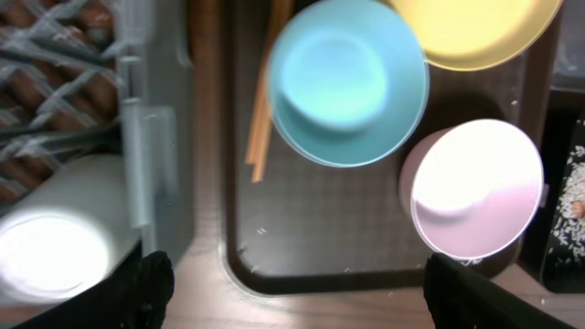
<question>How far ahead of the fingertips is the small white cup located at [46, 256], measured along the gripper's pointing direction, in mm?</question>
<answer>45 mm.</answer>
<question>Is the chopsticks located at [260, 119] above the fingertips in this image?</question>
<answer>Yes.</answer>
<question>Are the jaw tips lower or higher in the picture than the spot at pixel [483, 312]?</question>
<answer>Higher.</answer>
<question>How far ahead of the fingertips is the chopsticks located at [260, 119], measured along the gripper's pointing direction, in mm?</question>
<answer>172 mm.</answer>
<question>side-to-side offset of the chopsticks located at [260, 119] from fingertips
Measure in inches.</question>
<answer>Left 1.1 in.</answer>
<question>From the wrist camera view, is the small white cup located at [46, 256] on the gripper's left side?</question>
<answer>Yes.</answer>
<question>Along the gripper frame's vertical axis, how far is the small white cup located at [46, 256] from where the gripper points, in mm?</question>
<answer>Down 38 mm.</answer>
